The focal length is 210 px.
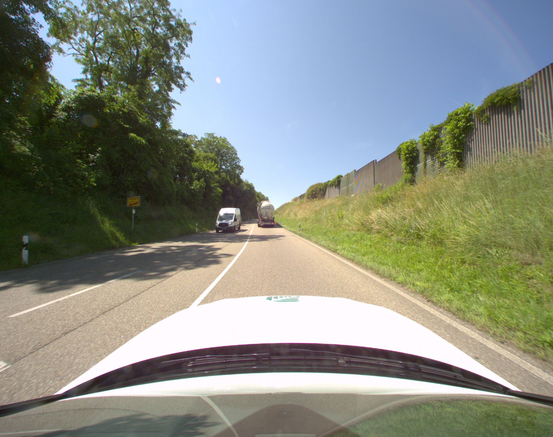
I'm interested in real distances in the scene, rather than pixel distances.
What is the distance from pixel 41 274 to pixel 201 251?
17.0 ft

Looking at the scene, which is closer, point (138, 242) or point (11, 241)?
point (11, 241)

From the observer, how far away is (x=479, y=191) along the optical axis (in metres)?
6.68

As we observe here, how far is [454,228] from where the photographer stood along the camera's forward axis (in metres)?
6.22

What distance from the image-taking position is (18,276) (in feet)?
20.8

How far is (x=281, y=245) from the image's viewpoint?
11302 millimetres

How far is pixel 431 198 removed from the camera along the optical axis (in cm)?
877

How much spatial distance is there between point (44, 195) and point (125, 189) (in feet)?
16.8

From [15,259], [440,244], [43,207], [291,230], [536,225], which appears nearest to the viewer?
[536,225]

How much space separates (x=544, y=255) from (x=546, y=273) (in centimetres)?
56

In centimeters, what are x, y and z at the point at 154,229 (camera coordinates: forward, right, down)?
(1664, -1013, 101)

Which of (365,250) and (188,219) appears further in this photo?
(188,219)

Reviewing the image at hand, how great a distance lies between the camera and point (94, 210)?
12899 millimetres

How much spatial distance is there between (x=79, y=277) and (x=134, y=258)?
9.59 ft

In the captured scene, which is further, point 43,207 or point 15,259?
point 43,207

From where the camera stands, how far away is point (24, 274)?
663 cm

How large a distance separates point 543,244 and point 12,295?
1153cm

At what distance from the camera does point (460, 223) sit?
6240mm

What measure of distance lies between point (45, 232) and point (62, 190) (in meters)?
3.16

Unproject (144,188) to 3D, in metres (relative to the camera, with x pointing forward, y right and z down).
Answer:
(18.77, -12.32, -2.54)

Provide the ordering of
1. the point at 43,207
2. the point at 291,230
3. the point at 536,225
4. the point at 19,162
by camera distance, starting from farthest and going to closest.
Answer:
1. the point at 291,230
2. the point at 19,162
3. the point at 43,207
4. the point at 536,225

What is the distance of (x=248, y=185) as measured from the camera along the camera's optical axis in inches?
2834

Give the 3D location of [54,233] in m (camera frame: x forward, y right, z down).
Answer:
(9.39, -10.24, 0.72)
